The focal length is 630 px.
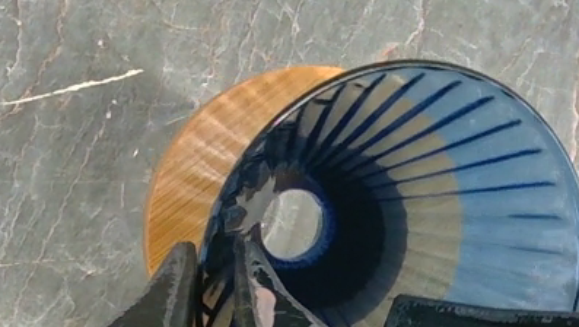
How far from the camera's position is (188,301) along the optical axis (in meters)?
0.103

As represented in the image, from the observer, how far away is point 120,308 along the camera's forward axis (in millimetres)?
311

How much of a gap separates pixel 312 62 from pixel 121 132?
10.8 centimetres

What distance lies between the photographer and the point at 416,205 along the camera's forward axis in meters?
0.192

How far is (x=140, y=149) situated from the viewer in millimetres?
312

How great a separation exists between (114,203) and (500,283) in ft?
0.642

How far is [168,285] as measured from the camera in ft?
0.352

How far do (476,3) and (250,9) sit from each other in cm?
13.7

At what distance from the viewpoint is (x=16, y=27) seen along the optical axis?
288 mm

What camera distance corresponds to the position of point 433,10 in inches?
14.47

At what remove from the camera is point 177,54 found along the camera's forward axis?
0.316m

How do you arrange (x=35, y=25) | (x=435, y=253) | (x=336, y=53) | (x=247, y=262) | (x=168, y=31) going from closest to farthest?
(x=247, y=262) → (x=435, y=253) → (x=35, y=25) → (x=168, y=31) → (x=336, y=53)

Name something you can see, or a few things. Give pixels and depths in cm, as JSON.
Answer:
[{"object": "dripper", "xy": [426, 187], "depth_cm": 18.8}]

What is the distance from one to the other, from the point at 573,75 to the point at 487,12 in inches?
2.82

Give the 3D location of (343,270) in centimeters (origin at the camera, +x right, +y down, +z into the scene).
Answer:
(1.6, 3.4, 20.3)

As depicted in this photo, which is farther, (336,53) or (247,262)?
(336,53)

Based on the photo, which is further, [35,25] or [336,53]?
[336,53]

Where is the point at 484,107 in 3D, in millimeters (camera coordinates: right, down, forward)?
(48, -14, 163)
